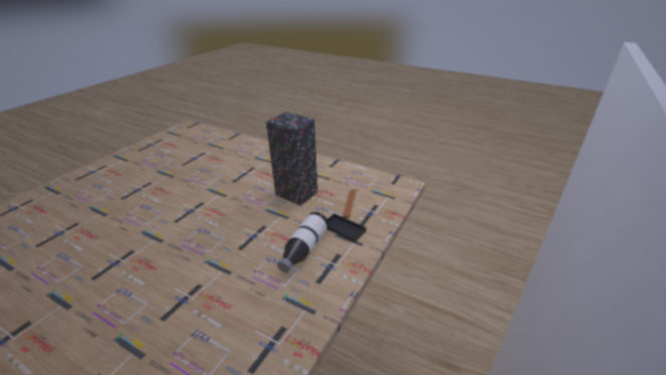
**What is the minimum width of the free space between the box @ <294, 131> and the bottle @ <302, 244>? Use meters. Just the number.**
0.091

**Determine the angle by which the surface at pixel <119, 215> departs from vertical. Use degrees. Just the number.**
90

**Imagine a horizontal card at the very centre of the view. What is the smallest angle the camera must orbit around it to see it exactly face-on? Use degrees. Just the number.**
56

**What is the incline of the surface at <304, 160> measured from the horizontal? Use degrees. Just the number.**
90

